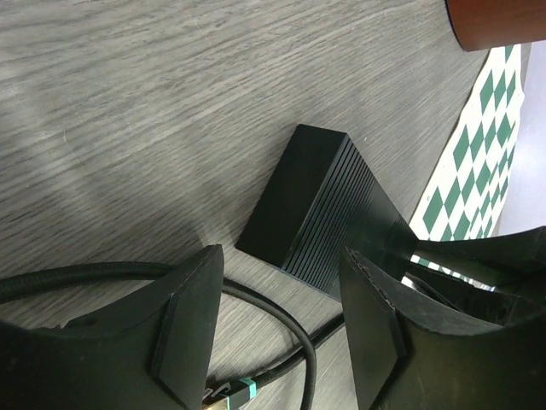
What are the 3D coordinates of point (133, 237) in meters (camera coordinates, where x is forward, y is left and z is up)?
(0.129, 0.048, -0.011)

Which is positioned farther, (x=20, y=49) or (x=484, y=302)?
(x=484, y=302)

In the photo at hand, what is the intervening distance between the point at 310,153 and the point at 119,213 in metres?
0.084

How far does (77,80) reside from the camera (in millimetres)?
104

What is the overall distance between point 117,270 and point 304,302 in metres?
0.127

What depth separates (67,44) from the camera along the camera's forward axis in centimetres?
10.0

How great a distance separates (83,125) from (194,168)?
0.136ft

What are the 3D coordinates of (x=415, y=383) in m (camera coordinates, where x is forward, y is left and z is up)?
(0.062, -0.024, -0.030)

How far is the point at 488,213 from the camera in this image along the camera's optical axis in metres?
0.537

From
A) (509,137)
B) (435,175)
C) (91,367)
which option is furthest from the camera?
(509,137)

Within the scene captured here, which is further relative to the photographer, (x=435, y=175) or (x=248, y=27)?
(x=435, y=175)

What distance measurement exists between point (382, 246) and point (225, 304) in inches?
4.15

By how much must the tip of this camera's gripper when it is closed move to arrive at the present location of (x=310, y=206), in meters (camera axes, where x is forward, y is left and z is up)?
(0.007, -0.014, 0.018)

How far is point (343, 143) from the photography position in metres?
0.160

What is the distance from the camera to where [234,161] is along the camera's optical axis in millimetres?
154

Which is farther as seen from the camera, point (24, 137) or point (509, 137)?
point (509, 137)

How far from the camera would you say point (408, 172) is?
0.288 meters

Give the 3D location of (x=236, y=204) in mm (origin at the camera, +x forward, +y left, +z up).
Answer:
(161, 16, 0)

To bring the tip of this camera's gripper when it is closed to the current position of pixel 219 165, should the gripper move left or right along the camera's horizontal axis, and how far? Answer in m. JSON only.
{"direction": "left", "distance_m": 0.023}

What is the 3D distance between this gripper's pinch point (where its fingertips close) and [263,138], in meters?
0.050

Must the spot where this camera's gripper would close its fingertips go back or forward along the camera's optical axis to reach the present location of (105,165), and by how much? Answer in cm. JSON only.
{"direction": "back", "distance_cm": 3.3}

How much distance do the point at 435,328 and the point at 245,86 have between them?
116mm

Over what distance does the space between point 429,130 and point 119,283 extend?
0.859ft

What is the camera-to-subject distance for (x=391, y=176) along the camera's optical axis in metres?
0.266

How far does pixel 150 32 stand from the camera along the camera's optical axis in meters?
0.115

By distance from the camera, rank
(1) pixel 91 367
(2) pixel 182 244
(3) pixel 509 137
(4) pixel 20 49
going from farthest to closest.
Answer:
(3) pixel 509 137 → (2) pixel 182 244 → (4) pixel 20 49 → (1) pixel 91 367
